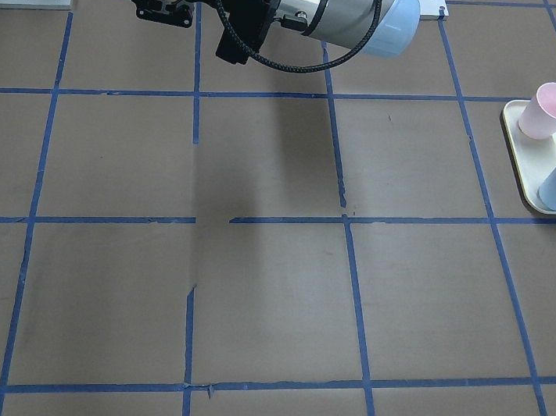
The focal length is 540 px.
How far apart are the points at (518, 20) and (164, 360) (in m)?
0.921
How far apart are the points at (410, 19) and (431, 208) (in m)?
0.424
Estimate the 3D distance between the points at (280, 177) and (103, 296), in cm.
33.0
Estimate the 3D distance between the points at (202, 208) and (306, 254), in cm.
17.6
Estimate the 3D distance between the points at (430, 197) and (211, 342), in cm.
41.9
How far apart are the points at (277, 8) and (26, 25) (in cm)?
67.1
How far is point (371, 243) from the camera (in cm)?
84.6
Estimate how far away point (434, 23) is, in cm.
107.5
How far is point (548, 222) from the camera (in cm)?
87.6
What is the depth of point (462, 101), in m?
0.986
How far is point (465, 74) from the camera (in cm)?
102.5
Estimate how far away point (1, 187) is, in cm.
86.4
